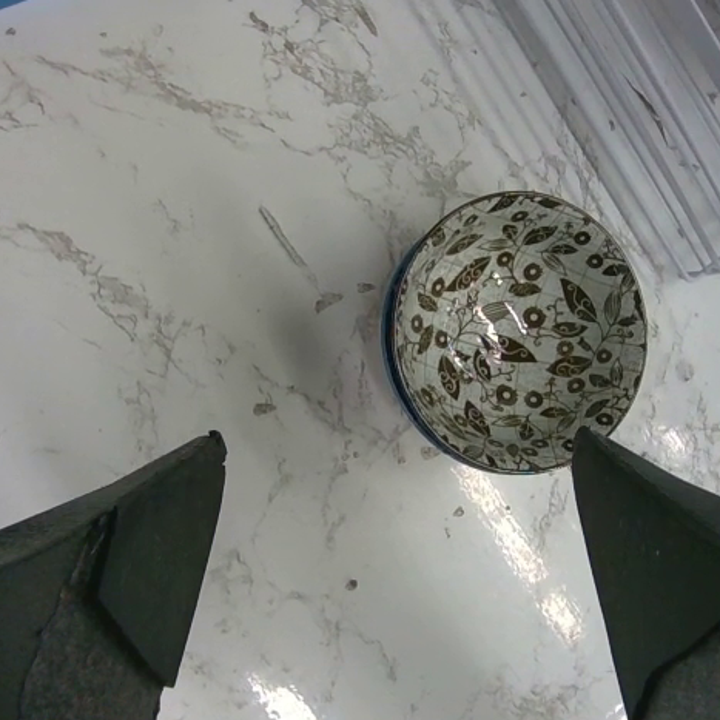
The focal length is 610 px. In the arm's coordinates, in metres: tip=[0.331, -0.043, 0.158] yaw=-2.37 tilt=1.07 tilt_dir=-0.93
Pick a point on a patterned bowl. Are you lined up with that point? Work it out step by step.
Patterned bowl: at (512, 322)
Spot straight below the gripper: (330, 463)
Offset right in the picture ≈ 0.085 m
Offset up in the picture ≈ 0.068 m
Picture right, in the arm's axes = (cos(yaw), sin(yaw)) = (cos(-2.37), sin(-2.37)) = (-0.717, -0.697)
Picture up, in the arm's axes = (-sin(yaw), cos(yaw)) = (0.697, -0.717)
Move = offset right * picture right + offset up * picture up = 0.085 * (-0.717, -0.697) + 0.068 * (0.697, -0.717) = (-0.014, -0.108) m
Goal = tip + move = (0.331, -0.043) + (-0.014, -0.108) = (0.317, -0.151) m
Distance to move = sqrt((-0.014)^2 + (-0.108)^2) = 0.109 m
Lined up (within 0.02 m)? 0.109 >= 0.02, so no
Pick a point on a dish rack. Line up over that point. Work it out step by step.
Dish rack: at (683, 142)
Spot straight below the gripper: (330, 463)
Offset right in the picture ≈ 0.220 m
Offset up in the picture ≈ 0.200 m
Picture right, in the arm's axes = (cos(yaw), sin(yaw)) = (cos(-2.37), sin(-2.37)) = (-0.717, -0.697)
Picture up, in the arm's axes = (-sin(yaw), cos(yaw)) = (0.697, -0.717)
Move = offset right * picture right + offset up * picture up = 0.220 * (-0.717, -0.697) + 0.200 * (0.697, -0.717) = (-0.018, -0.297) m
Goal = tip + move = (0.331, -0.043) + (-0.018, -0.297) = (0.313, -0.340) m
Distance to move = sqrt((-0.018)^2 + (-0.297)^2) = 0.298 m
Lined up before moving (within 0.02 m)? 0.298 >= 0.02, so no
